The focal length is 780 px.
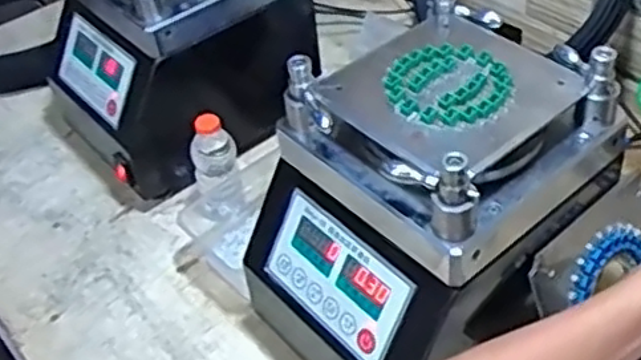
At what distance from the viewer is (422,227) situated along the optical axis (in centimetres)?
58.4

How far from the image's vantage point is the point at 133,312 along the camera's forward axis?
86.8 centimetres

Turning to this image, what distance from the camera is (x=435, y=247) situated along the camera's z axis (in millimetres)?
576

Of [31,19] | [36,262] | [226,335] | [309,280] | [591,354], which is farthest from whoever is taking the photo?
[31,19]

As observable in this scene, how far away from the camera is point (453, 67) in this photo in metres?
0.66

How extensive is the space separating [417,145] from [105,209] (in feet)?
1.69

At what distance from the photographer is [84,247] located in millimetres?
942

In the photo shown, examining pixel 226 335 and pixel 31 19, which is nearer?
pixel 226 335

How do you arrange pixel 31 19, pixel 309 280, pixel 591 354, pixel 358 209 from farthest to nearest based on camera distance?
pixel 31 19 > pixel 309 280 > pixel 358 209 > pixel 591 354

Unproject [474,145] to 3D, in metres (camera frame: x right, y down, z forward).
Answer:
(0.117, -0.026, 0.585)

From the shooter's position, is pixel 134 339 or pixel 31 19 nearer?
pixel 134 339

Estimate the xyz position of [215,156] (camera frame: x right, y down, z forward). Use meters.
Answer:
(-0.119, -0.028, 0.902)

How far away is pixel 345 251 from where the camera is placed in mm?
672

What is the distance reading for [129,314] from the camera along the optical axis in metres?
0.87

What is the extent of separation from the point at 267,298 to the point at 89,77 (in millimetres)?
354

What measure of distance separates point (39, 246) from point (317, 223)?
1.412ft

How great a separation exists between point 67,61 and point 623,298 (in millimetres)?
775

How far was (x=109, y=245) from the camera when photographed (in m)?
0.94

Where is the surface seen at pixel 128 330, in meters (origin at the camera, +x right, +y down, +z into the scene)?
(-0.201, 0.156, 0.852)

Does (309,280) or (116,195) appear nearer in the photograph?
(309,280)

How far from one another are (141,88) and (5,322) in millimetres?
291

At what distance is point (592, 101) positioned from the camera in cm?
63.1

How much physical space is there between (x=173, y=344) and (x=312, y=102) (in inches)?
12.91
